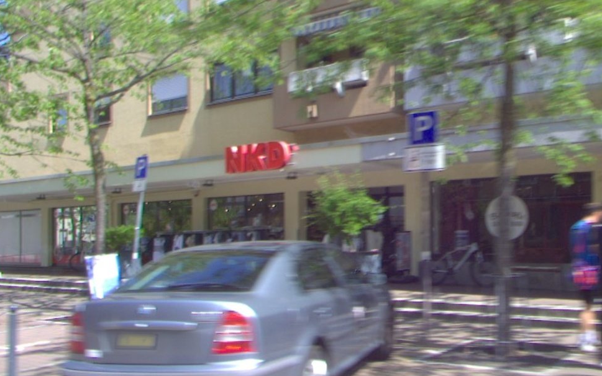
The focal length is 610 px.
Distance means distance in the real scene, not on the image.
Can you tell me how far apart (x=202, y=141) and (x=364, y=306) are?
14.4 meters

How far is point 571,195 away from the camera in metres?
12.3

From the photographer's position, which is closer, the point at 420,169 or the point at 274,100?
the point at 420,169

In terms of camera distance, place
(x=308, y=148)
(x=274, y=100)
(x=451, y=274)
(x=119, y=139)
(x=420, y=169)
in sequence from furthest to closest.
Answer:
(x=119, y=139), (x=274, y=100), (x=308, y=148), (x=451, y=274), (x=420, y=169)

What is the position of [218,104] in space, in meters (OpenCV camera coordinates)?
(-2.36, -2.38, 19.41)

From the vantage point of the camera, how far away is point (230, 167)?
15337mm

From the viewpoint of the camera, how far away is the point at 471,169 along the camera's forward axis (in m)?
13.5

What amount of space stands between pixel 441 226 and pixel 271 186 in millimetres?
5406

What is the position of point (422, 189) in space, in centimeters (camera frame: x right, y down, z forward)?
(289, 2, 1433)

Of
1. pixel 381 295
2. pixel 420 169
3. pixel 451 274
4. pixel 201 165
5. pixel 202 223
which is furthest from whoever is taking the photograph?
pixel 202 223

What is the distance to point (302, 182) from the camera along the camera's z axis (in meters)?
17.0

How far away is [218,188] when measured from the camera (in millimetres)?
19245

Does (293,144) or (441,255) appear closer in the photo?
(441,255)

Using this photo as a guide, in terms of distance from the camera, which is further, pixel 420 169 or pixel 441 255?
pixel 441 255

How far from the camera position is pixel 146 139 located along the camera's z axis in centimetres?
2179

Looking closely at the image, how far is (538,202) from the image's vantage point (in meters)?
19.4

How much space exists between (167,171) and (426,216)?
7294 mm

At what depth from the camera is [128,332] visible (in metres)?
4.31

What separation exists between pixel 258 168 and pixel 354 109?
2672mm

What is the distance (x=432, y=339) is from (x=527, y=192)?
1203cm

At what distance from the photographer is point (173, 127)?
20889 millimetres

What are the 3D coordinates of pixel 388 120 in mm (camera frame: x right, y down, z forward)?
(2181, -1622, 15102)

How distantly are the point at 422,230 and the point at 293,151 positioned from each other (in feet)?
11.5
